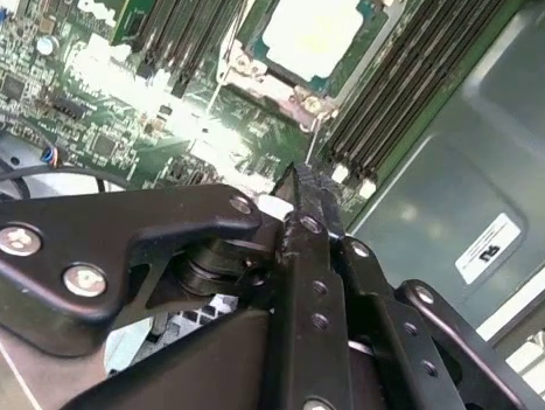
In camera coordinates, the cpu cover at column 253, row 53 has a depth of 0.25 meters.
The z-distance from the camera to the spot at column 173, row 251 is 0.10 meters.
The distance between the lens and the spot at column 189, row 146 is 0.29 meters.
The actual distance between the cpu cover at column 253, row 53 and the spot at column 173, row 251 is close to 0.18 meters.
The Euclidean distance from the spot at column 358, row 105 to the spot at column 414, row 245 measures 0.09 meters.
The spot at column 56, row 91 and the spot at column 160, row 346 are 0.17 meters apart.
The spot at column 414, row 245 appears at a camera distance of 0.24 meters.
The spot at column 119, row 67 sits 0.26 meters from the camera.
